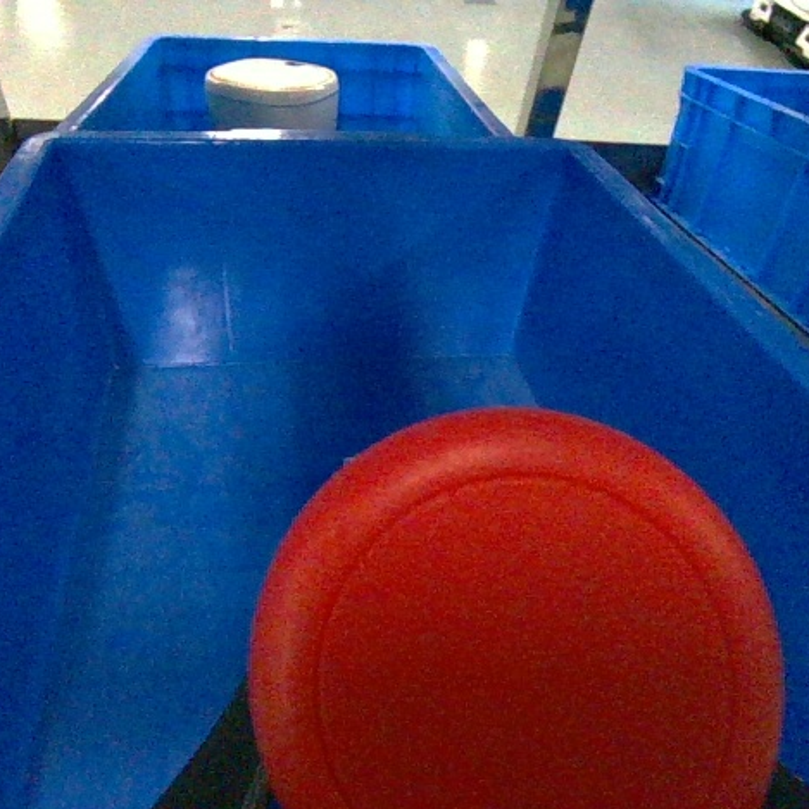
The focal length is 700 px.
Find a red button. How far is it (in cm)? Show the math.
Pixel: (518, 630)
Endpoints: (254, 617), (773, 617)
Apparent size = 773 - 254 = 519 px
Physical size ~ 4.8 cm
Depth = focal length * physical size / apparent size = 700 * 4.8 / 519 = 6.5 cm
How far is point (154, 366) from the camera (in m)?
0.523
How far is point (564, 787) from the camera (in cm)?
6.2
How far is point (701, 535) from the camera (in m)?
0.061
